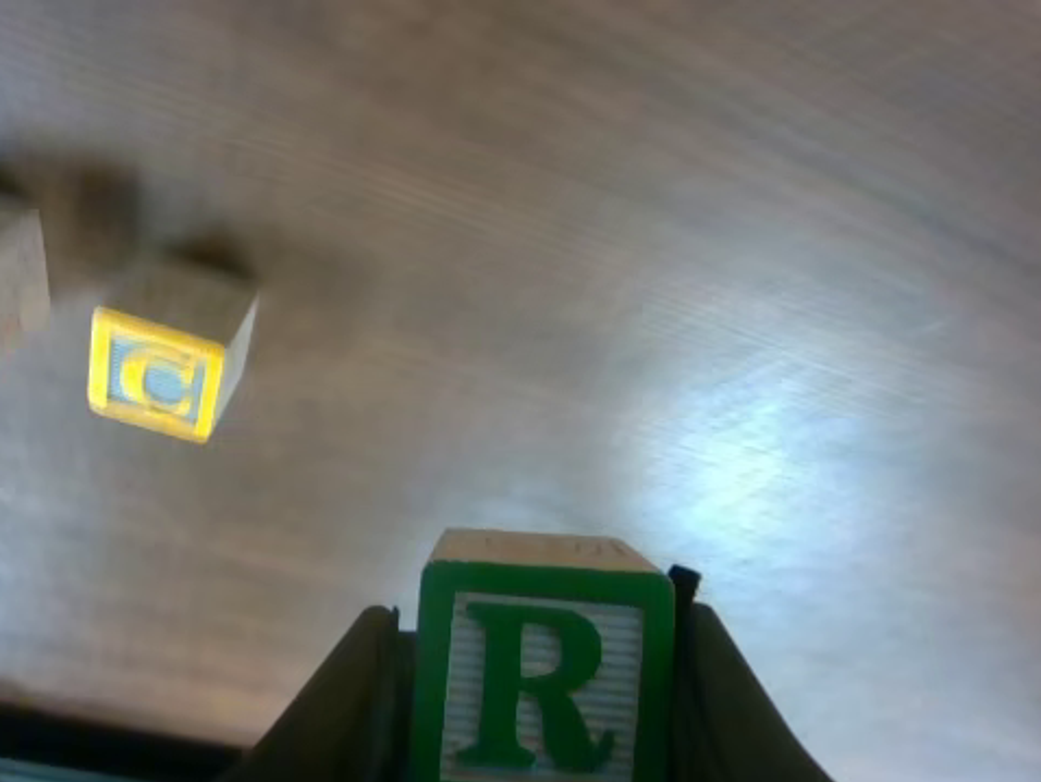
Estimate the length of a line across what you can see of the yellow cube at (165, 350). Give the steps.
Actual size ≈ 4.3 cm
Opposite edges: (144, 425), (190, 264)
Size in pixels = √((190 − 144)² + (425 − 264)²) = 167 px
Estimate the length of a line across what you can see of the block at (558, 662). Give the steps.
Actual size ≈ 2.6 cm
Opposite edges: (418, 654), (668, 669)
Size in pixels = √((668 − 418)² + (669 − 654)²) = 250 px
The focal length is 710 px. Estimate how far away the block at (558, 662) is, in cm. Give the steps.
Depth = focal length × actual size / size in pixels = 710 × 2.6 / 250 = 7.4 cm
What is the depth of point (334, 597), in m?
0.267
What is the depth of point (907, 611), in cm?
26.6
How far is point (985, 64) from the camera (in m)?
0.153
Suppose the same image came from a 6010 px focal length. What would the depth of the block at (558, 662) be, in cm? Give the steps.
Depth = focal length × actual size / size in pixels = 6010 × 2.6 / 250 = 62.5 cm
